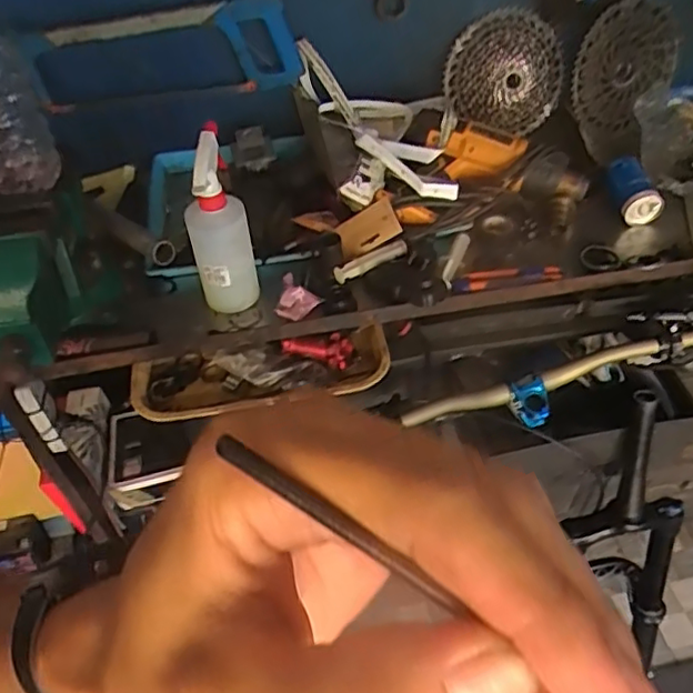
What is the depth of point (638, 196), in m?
0.912
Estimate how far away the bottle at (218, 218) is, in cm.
79.8
